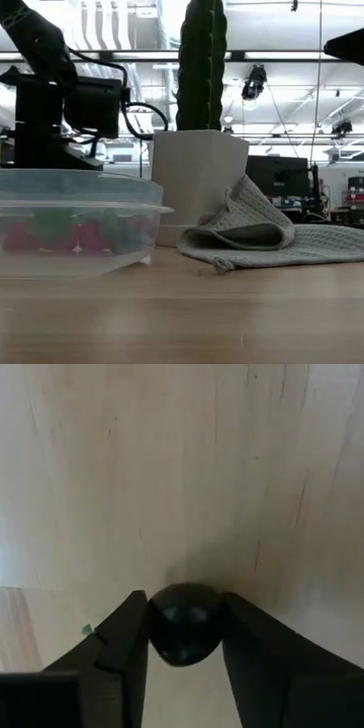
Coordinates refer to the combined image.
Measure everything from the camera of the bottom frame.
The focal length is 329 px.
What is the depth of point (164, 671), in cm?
14.0
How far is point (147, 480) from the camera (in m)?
0.101
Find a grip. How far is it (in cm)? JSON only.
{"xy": [183, 624], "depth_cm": 9.6}
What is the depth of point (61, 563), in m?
0.122
